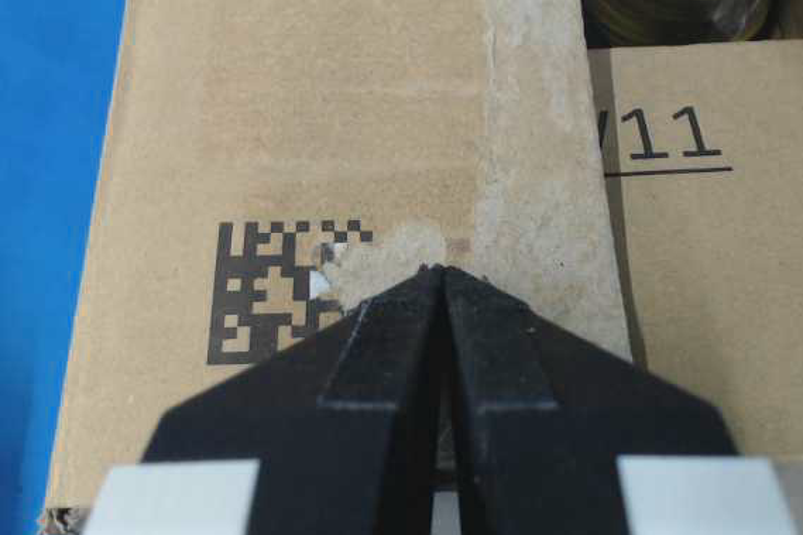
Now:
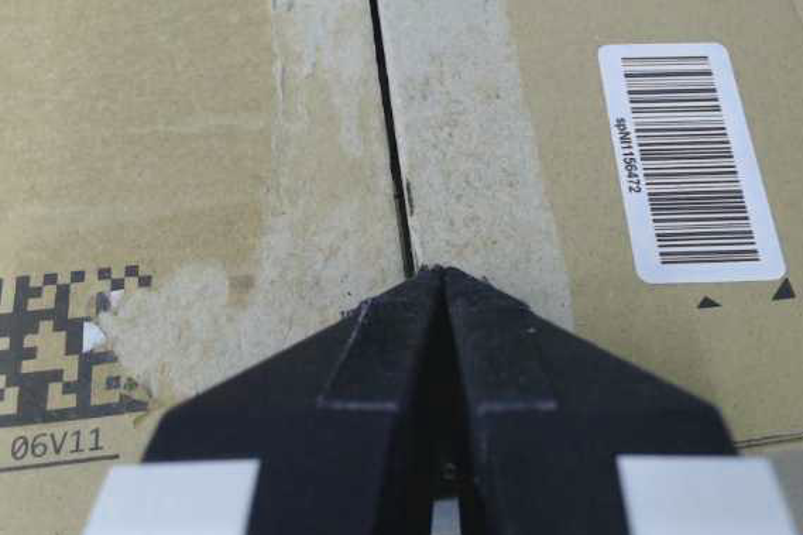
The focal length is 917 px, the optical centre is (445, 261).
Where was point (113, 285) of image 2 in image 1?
[336, 238]
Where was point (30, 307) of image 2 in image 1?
[259, 251]
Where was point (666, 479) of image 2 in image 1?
on the gripper
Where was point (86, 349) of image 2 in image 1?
[313, 296]
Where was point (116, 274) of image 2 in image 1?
[339, 227]
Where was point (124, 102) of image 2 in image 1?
[342, 61]
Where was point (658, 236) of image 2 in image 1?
moved
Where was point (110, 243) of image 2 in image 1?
[333, 197]
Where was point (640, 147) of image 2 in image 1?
moved
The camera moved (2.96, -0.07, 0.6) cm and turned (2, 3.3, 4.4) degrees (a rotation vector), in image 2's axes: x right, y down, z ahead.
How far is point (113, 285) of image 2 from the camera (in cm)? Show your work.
In image 1: (336, 238)
Lens distortion: small
Without the rotation = (336, 238) rotated by (-2, -3.3, -4.4) degrees = (282, 280)
Parallax in x = 282 - 113 = 169 px
Pixels from centre = 282 - 445 = -163 px
Depth = (focal length * move right - pixels from centre * move ahead) / parallax = (917 * 2.96 - (-163) * 0.6) / 169 = (2714.32 - (-97.8)) / 169 = 2812.12 / 169 = 16.6 cm
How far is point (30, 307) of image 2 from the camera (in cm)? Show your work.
In image 1: (259, 251)
Lens distortion: small
Without the rotation = (259, 251) rotated by (-2, -3.3, -4.4) degrees = (204, 300)
Parallax in x = 204 - 30 = 174 px
Pixels from centre = 204 - 445 = -241 px
Depth = (focal length * move right - pixels from centre * move ahead) / parallax = (917 * 2.96 - (-241) * 0.6) / 174 = (2714.32 - (-144.6)) / 174 = 2858.92 / 174 = 16.4 cm
